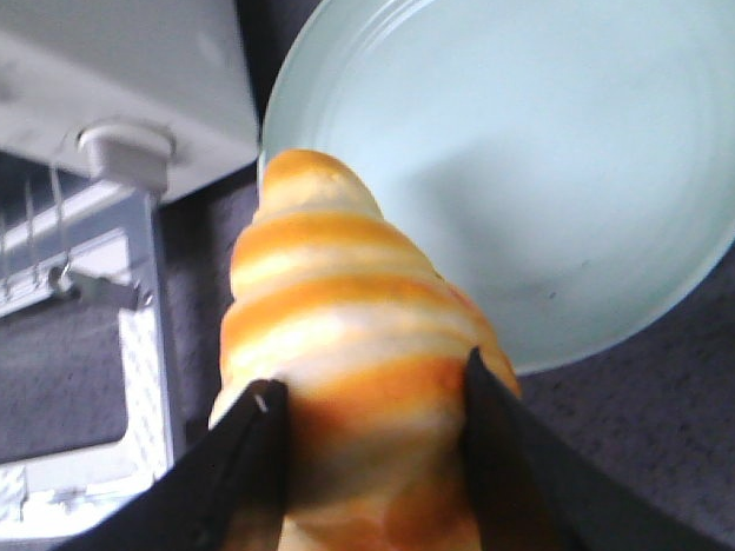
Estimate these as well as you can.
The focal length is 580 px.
> Depth to the point at (668, 498), please.
0.190 m
> Compute the depth of the point at (353, 106) in camera coordinates.
0.268 m
> Quick check: how far is the point at (668, 498) from the point at (353, 106)?
0.198 m
> Can you see whether the point at (292, 289) or the point at (568, 406) is farther from the camera?
the point at (568, 406)
